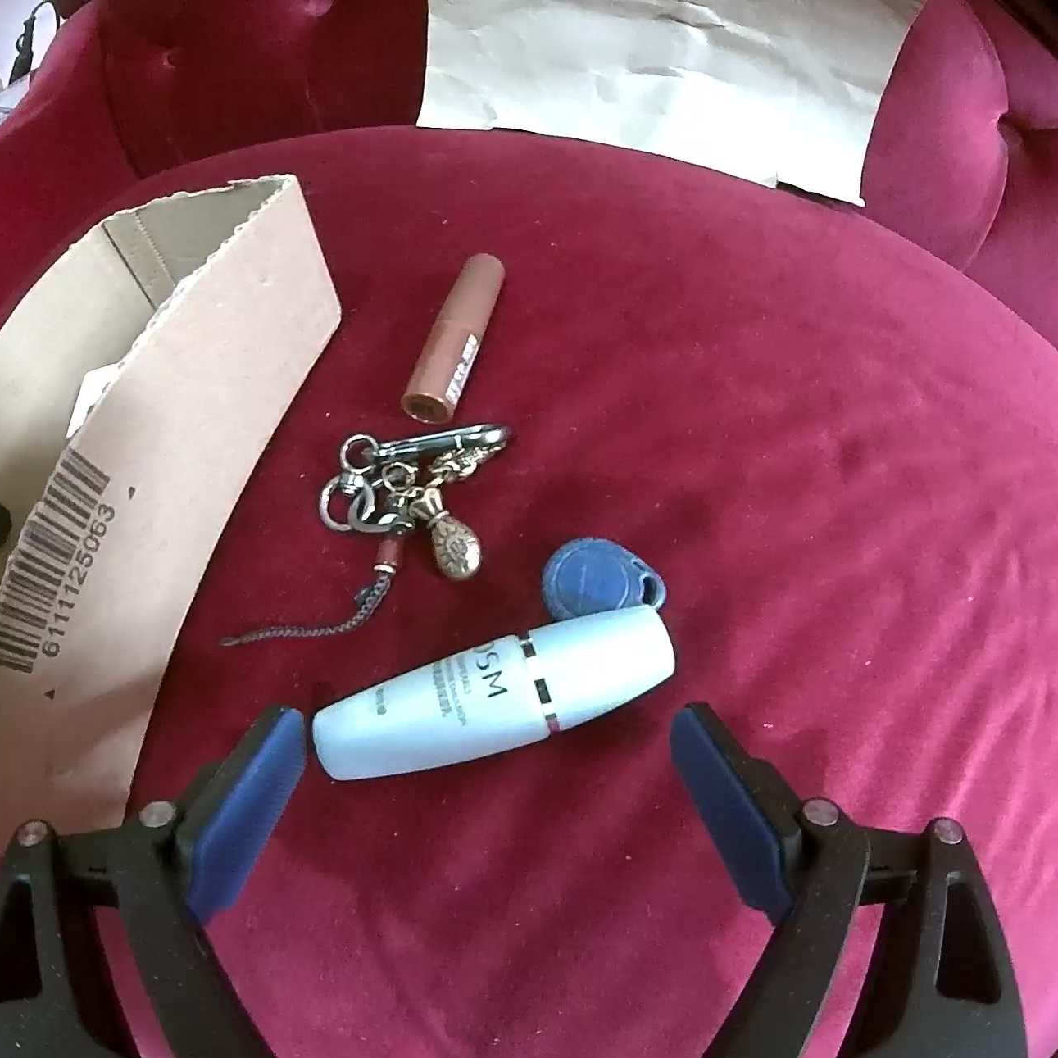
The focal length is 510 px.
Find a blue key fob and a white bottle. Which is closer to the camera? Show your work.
Blue key fob: pixel (593, 574), depth ≈ 13.3 cm
White bottle: pixel (507, 693), depth ≈ 10.9 cm
Depths: 10.9 < 13.3
Closer to the camera: white bottle
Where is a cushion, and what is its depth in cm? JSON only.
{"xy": [894, 519], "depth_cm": 13.5}
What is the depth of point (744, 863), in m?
0.070
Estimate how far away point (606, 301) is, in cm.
17.0
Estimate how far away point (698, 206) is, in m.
0.194
